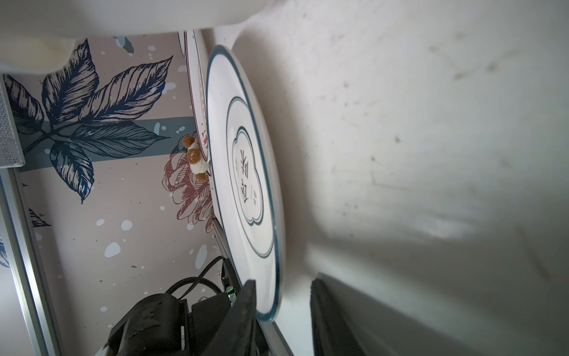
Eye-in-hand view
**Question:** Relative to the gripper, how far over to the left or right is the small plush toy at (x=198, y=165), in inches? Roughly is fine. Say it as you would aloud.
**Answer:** Left six inches

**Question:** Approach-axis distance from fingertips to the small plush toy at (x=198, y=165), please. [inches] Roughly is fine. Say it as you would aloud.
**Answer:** Twelve inches

